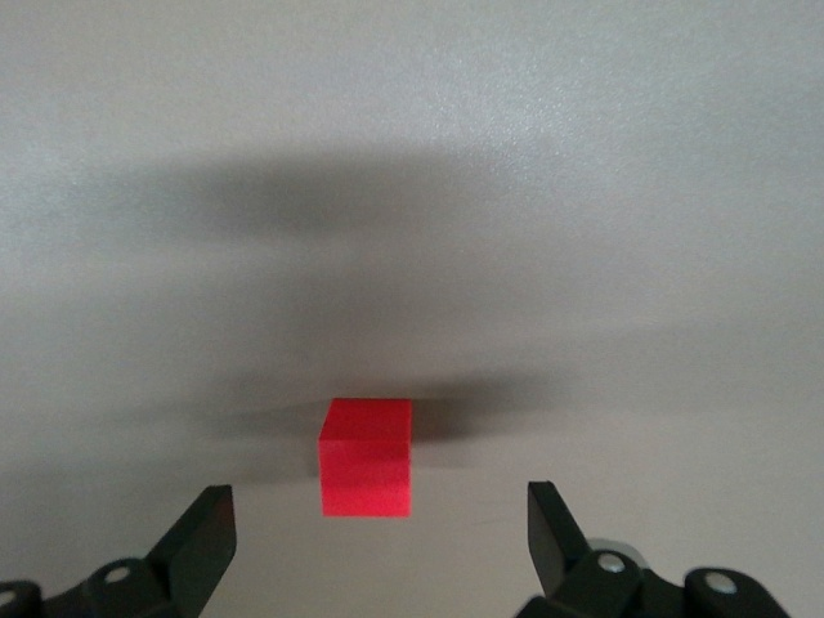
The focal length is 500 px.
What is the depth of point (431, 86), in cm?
18.3
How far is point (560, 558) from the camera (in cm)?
11.4
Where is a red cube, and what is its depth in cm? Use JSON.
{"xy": [365, 443], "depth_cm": 19.0}
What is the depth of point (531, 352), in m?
0.21
